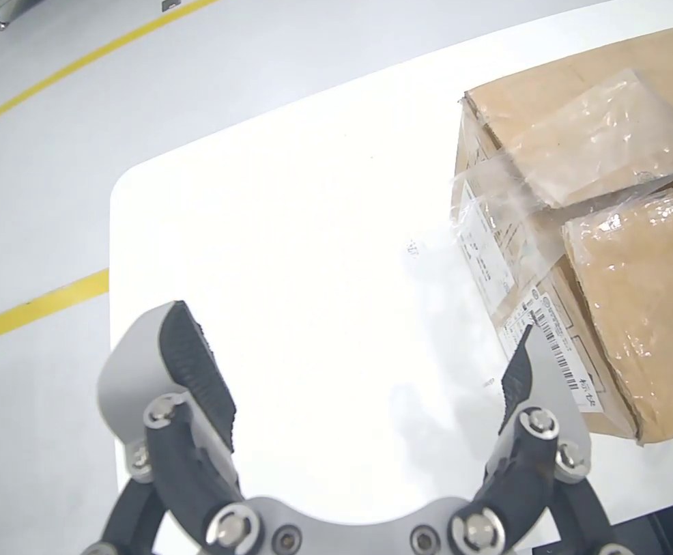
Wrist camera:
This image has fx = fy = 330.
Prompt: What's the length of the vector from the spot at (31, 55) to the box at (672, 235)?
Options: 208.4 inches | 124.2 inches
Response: 124.2 inches

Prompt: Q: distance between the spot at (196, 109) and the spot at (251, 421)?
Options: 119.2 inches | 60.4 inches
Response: 60.4 inches

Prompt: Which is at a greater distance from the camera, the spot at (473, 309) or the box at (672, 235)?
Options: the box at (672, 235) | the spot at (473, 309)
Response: the spot at (473, 309)

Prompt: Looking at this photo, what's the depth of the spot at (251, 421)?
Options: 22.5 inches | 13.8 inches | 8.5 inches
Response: 13.8 inches

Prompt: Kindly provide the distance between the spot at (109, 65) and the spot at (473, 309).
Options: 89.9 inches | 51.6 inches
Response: 89.9 inches

